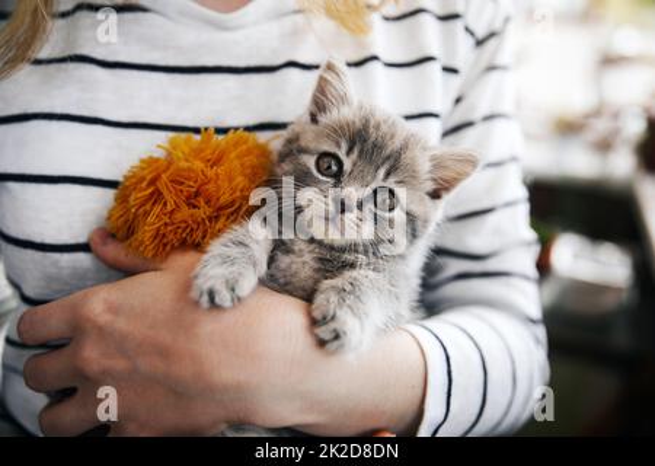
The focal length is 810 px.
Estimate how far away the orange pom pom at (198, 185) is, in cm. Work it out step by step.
Edges: (119, 241), (259, 137)
Physical size ≈ 7.3 cm
Size in pixels = √((259 − 119)² + (241 − 137)²) = 174 px
Depth = focal length × physical size ÷ size in pixels = 810 × 7.3 ÷ 174 = 34.0 cm
